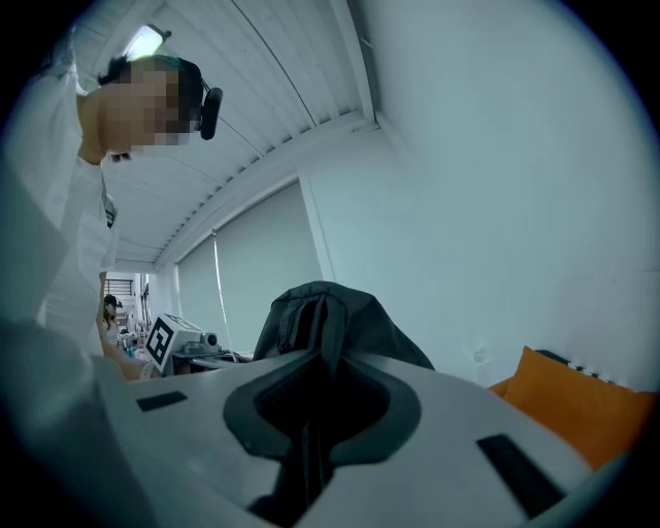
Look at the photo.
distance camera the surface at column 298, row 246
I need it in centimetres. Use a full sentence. The distance from the camera to the surface at column 298, row 246 is 160.3 cm.
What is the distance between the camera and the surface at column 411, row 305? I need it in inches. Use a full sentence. The range from the camera to the surface at column 411, row 305 is 41.4 in.
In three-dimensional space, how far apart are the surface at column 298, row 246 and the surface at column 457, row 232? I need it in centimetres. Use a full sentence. The distance from the surface at column 298, row 246 to the surface at column 457, row 232 is 138.7 cm.
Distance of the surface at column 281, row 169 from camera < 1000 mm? No
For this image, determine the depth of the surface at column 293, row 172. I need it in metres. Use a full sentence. In this image, the depth of the surface at column 293, row 172 is roughly 1.698 m.
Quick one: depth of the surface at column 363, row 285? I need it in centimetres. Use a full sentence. Measured from the camera, the surface at column 363, row 285 is 119.1 cm away.
